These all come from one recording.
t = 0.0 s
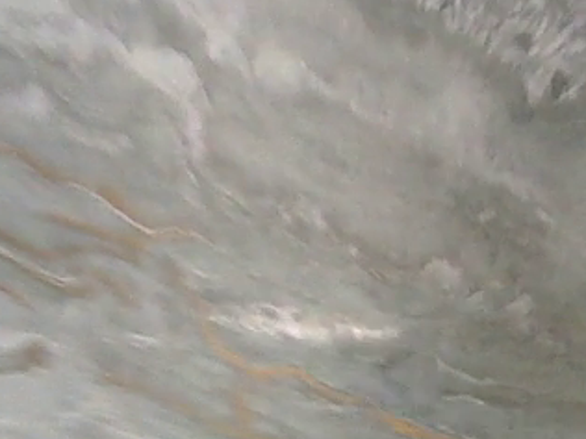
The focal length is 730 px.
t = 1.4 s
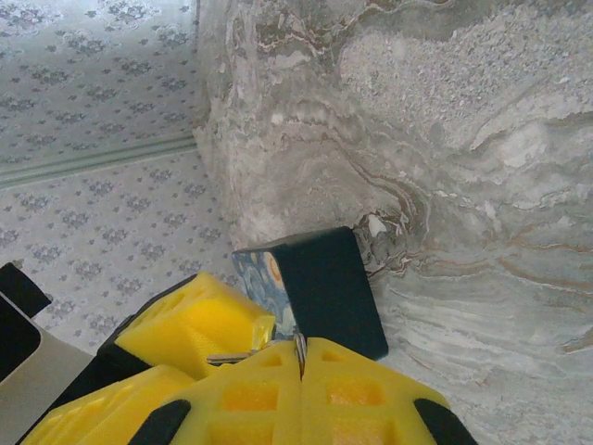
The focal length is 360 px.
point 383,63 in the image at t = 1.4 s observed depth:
23 centimeters.
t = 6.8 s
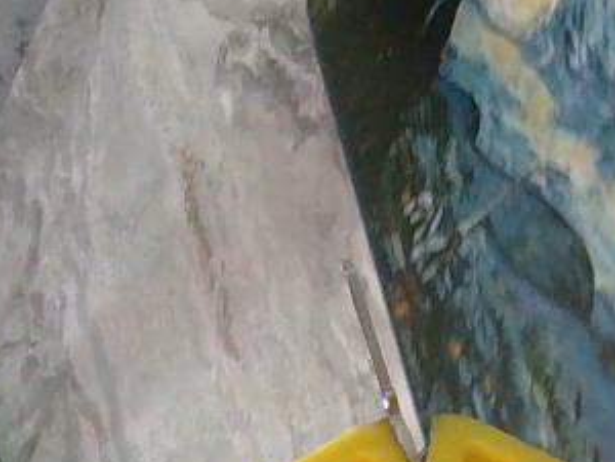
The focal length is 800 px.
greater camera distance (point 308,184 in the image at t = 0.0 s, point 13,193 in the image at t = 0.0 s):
Point 13,193 in the image at t = 0.0 s.
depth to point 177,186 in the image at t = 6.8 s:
41 centimeters.
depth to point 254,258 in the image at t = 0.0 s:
12 centimeters.
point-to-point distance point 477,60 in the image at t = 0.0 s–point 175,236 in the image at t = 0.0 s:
6 centimeters.
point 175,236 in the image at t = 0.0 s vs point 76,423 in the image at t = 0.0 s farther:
Point 76,423 in the image at t = 0.0 s.
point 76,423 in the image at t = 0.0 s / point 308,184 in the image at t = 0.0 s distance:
8 centimeters.
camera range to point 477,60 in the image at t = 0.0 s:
9 centimeters.
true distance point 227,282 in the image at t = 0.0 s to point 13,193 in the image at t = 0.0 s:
4 centimeters.
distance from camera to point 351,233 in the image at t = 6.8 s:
30 centimeters.
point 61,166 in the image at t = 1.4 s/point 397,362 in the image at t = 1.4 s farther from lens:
Point 61,166 in the image at t = 1.4 s.
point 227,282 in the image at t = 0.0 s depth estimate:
12 centimeters.
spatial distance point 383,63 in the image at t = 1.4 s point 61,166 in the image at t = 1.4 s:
78 centimeters.
